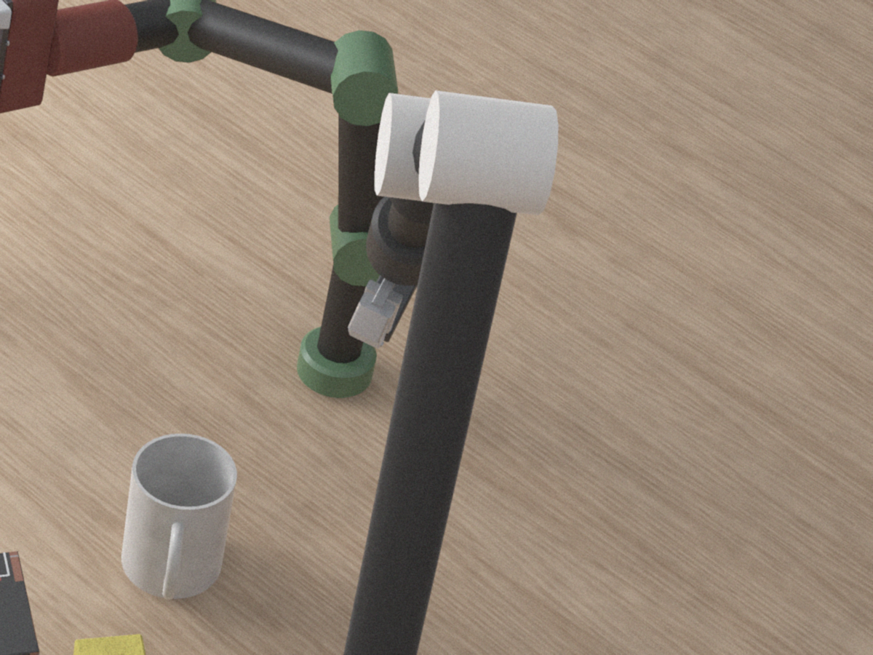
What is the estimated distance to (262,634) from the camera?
1701 mm

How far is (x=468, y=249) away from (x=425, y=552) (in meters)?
0.25

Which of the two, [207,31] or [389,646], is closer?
[389,646]

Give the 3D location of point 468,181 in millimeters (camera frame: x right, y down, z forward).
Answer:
(19, -90, 1228)

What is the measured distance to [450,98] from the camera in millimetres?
1234

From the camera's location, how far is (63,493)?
1.78 metres

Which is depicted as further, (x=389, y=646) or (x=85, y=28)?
(x=85, y=28)

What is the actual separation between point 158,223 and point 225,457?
1.494ft

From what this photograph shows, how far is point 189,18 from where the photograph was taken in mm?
1791

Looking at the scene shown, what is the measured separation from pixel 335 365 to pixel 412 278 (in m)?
0.42

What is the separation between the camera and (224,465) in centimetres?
169.9

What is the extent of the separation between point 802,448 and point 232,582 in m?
0.61

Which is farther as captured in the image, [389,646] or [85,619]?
[85,619]

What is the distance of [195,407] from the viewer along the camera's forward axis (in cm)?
188.8

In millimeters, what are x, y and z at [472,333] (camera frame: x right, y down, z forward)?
(23, 4, 1301)

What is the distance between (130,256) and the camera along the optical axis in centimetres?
203.1

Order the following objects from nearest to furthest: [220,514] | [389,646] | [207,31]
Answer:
[389,646], [220,514], [207,31]

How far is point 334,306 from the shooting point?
1.88m

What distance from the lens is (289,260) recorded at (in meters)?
2.07

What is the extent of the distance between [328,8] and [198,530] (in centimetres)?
96.0

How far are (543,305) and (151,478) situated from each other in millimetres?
540

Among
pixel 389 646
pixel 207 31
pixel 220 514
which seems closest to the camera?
pixel 389 646

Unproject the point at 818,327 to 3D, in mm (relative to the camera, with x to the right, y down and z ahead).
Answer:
(411, 0, 2152)
